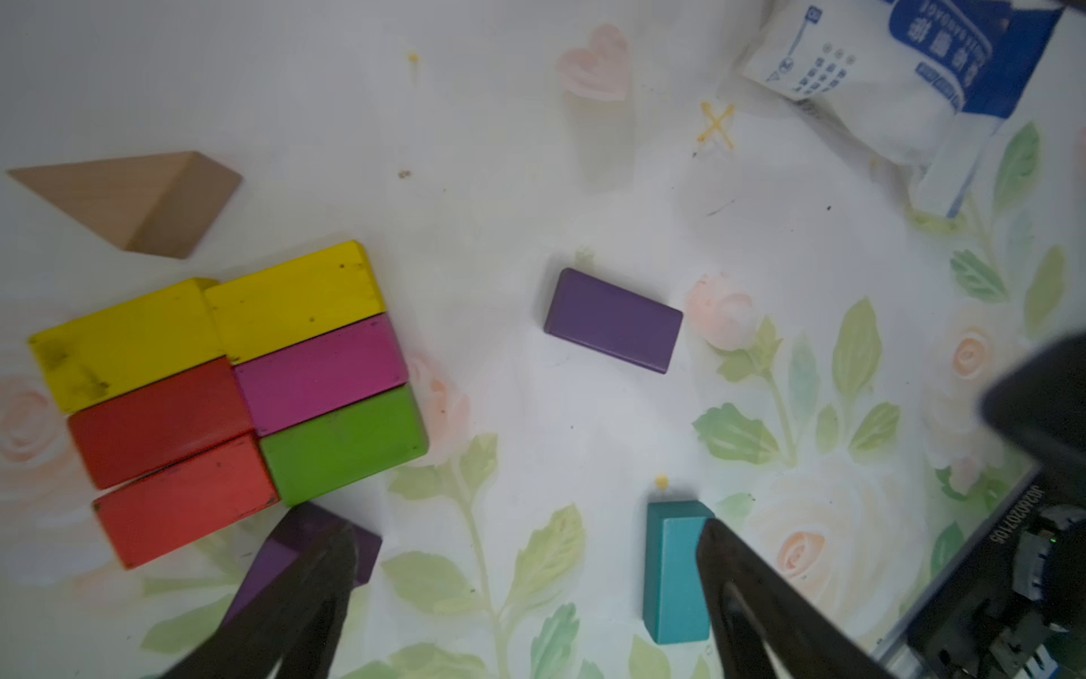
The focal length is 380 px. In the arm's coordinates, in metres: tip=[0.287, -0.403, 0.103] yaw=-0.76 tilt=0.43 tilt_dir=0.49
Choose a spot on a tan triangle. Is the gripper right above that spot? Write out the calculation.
Tan triangle: pixel (141, 200)
Where the gripper would land: (504, 427)
Gap right in the image ≈ -0.129 m
Gap up in the image ≈ 0.090 m
Image right, in the arm's axes = (cos(yaw), sin(yaw)) = (cos(-0.76), sin(-0.76)) = (0.725, -0.689)
Image up, in the arm's axes = (-sin(yaw), cos(yaw)) = (0.689, 0.725)
Move = gap right · image right + gap up · image up = -0.129 · (0.725, -0.689) + 0.090 · (0.689, 0.725) = (-0.032, 0.154) m
New position = tip + move = (0.287, -0.403) + (-0.032, 0.154) = (0.255, -0.249) m
Length of the move = √((-0.032)² + 0.154²) = 0.157 m
Lined up (within 0.02 m)? 0.157 ≥ 0.02, so no
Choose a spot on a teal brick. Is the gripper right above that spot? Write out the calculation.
Teal brick: pixel (672, 571)
Where the gripper would land: (504, 427)
Gap right in the image ≈ 0.082 m
Gap up in the image ≈ -0.067 m
Image right, in the arm's axes = (cos(yaw), sin(yaw)) = (cos(-0.76), sin(-0.76)) = (0.725, -0.689)
Image up, in the arm's axes = (-sin(yaw), cos(yaw)) = (0.689, 0.725)
Move = gap right · image right + gap up · image up = 0.082 · (0.725, -0.689) + (-0.067) · (0.689, 0.725) = (0.013, -0.105) m
New position = tip + move = (0.287, -0.403) + (0.013, -0.105) = (0.300, -0.508) m
Length of the move = √(0.013² + (-0.105)²) = 0.106 m
Lined up (within 0.02 m)? 0.106 ≥ 0.02, so no
